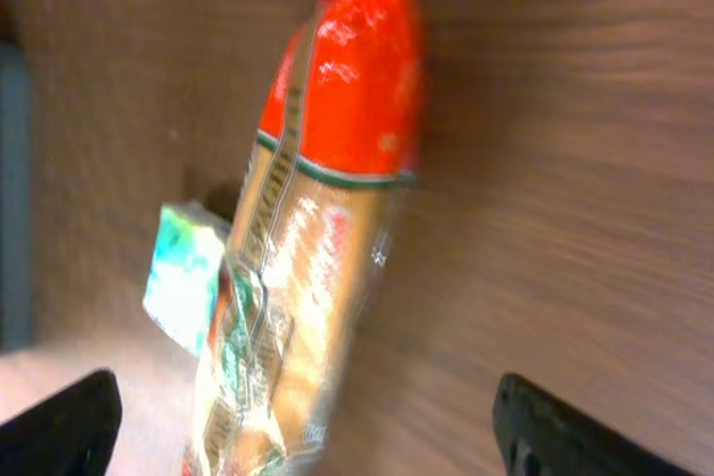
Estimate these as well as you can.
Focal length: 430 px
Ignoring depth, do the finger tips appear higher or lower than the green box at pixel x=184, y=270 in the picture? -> lower
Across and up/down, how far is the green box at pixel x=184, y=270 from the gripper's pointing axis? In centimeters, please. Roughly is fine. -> 7 cm left, then 5 cm down
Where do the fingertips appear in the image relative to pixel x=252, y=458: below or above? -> above
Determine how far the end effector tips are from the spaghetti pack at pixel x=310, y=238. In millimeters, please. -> 75 mm
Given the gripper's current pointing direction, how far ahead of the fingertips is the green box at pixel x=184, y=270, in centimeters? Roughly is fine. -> 14 cm
